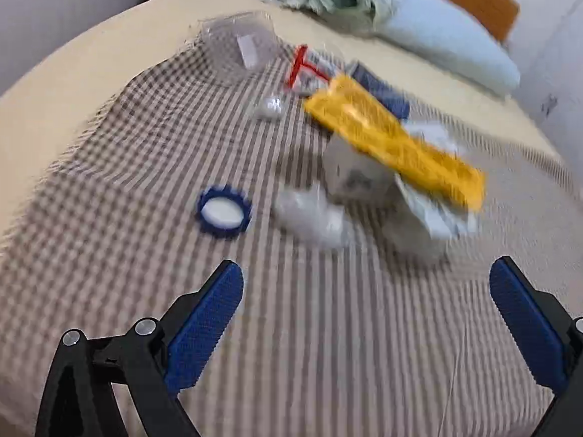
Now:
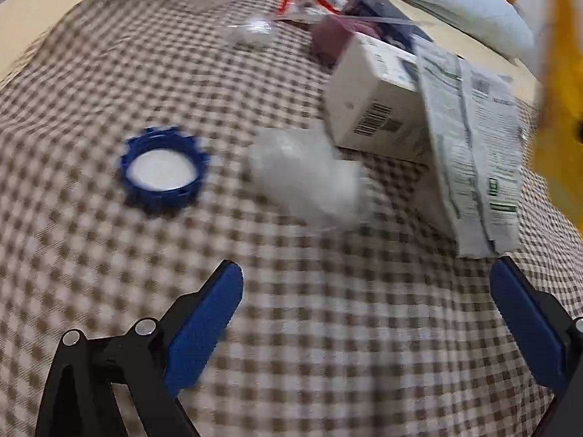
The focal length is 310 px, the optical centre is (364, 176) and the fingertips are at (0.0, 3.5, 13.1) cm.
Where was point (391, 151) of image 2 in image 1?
[369, 199]
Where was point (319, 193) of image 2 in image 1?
[318, 227]
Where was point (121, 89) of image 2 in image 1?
[181, 153]
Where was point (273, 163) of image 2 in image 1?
[291, 209]
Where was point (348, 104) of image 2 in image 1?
[337, 167]
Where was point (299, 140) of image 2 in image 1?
[306, 192]
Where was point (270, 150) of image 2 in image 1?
[289, 201]
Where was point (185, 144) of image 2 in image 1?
[235, 196]
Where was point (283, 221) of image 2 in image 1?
[296, 243]
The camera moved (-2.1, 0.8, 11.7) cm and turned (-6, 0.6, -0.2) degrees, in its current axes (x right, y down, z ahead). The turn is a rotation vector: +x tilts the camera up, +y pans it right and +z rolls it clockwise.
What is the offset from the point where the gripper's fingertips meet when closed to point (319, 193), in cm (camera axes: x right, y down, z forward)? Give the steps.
In image 1: (318, 227)
Lens distortion: small
With the camera's turn undone = (318, 227) rotated by (6, -0.6, 0.2) degrees = (315, 194)
Parallax in x = 315 - 319 = -4 px, too small to triangulate
Estimated depth ≈ 17.0 cm
Right of the camera = (x - centre x) * depth / focal length = (319 - 364) * 17.0 / 310 = -2.5 cm
Down from the camera = (y - centre y) * depth / focal length = (193 - 176) * 17.0 / 310 = 0.9 cm
Offset = (right, down, depth) - fingertips = (-2.5, 0.9, 17.0) - (0.0, 3.5, 13.1) = (-2.5, -2.6, 3.9) cm
If I closed now, would that point be between the fingertips? no
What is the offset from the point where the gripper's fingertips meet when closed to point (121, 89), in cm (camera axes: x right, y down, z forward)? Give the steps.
In image 1: (181, 153)
Lens distortion: too large to triangulate
Estimated depth ≈ 16.4 cm
Right of the camera ≈ -17.5 cm
Down from the camera ≈ -6.2 cm
Offset = (right, down, depth) - fingertips = (-17.5, -6.2, 16.4) - (0.0, 3.5, 13.1) = (-17.5, -9.7, 3.3) cm
If I closed now, would that point be between the fingertips? no
